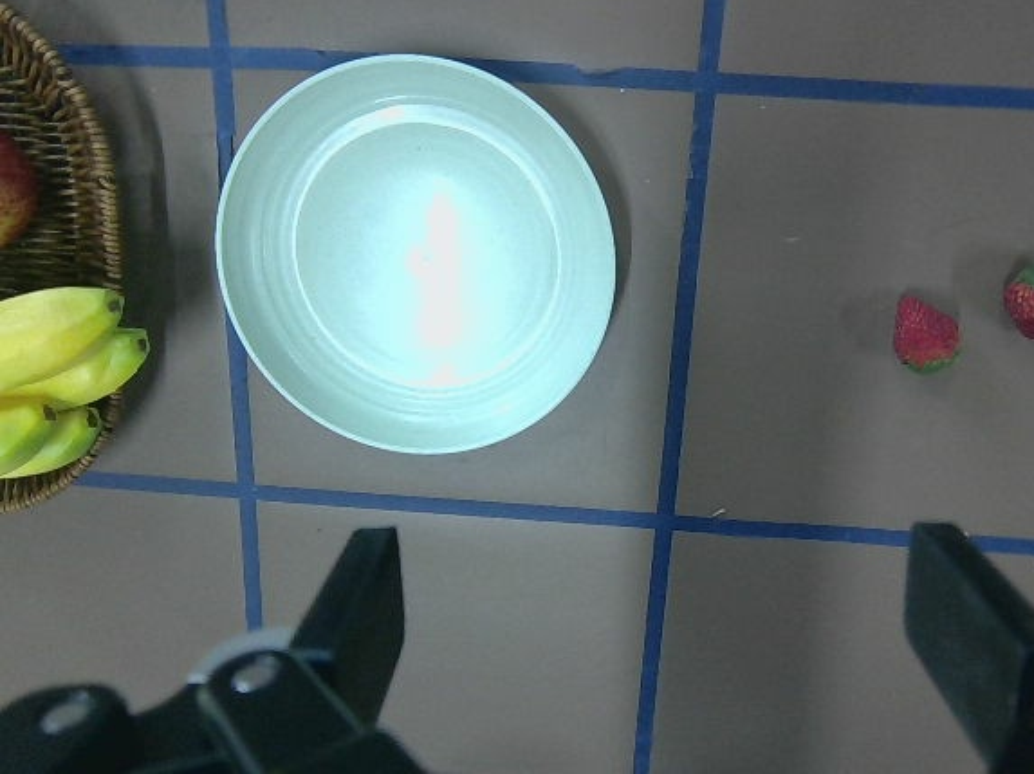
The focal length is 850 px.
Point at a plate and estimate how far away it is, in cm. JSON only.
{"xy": [415, 237], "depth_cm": 42.7}
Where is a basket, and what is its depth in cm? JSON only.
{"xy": [69, 246], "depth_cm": 43.3}
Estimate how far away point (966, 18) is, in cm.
39.3
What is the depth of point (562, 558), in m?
0.482
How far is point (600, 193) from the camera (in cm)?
40.1
